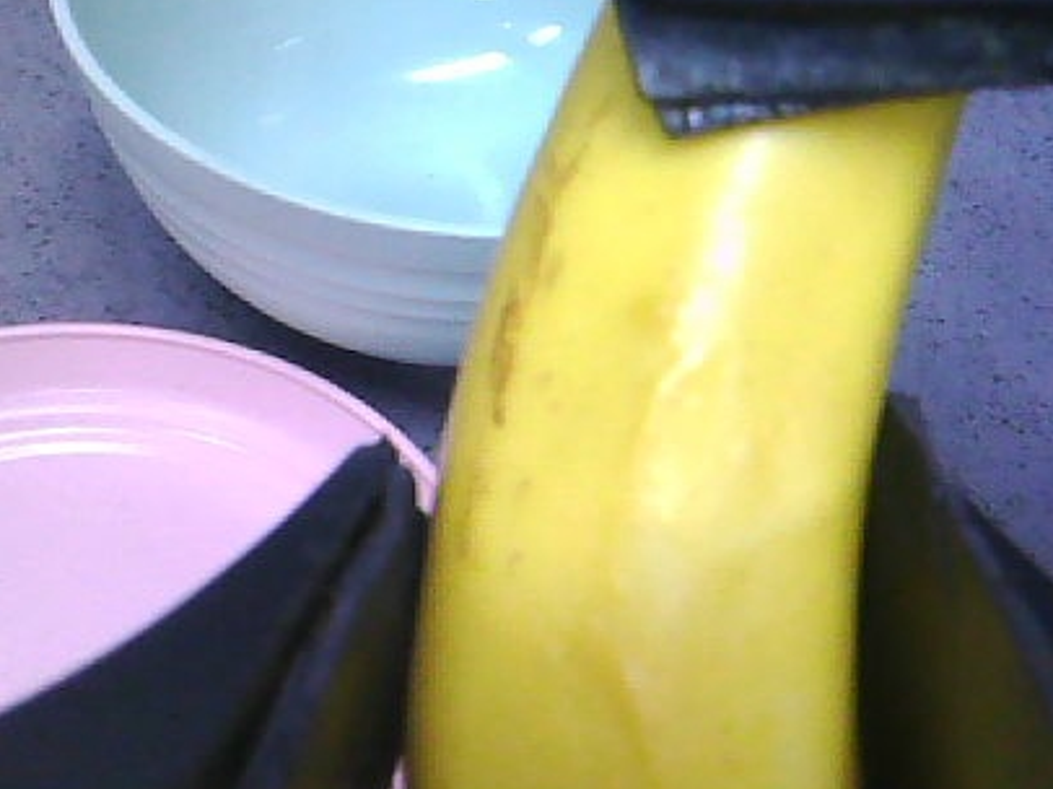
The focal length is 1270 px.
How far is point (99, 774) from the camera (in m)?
0.069
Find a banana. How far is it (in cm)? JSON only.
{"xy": [628, 715], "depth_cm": 9.7}
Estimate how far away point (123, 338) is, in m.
0.313
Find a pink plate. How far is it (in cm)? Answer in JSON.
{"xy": [42, 481], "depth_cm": 30.3}
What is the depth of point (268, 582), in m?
0.093
